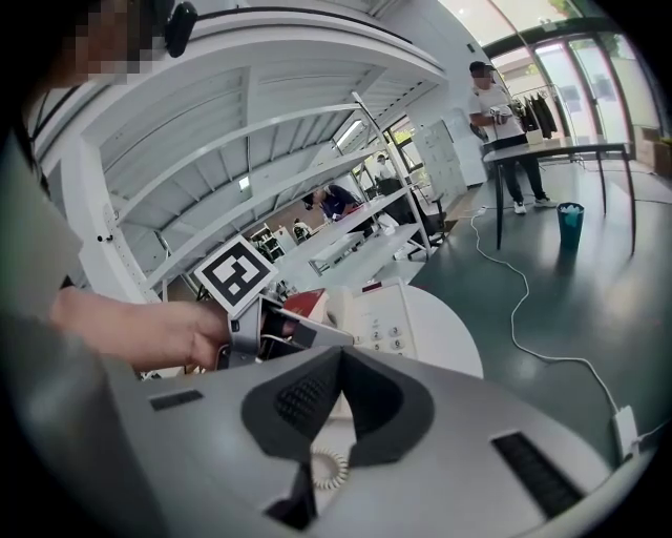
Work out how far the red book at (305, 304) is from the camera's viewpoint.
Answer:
Approx. 40.6 centimeters
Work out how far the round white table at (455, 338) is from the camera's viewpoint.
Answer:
Approx. 19.5 centimeters
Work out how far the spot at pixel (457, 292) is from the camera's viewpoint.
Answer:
Approx. 102.7 centimeters
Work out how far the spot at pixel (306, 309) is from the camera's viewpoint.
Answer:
Approx. 38.2 centimeters
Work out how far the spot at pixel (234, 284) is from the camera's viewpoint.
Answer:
Approx. 13.7 centimeters
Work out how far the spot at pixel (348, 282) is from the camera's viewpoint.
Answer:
Approx. 121.1 centimeters
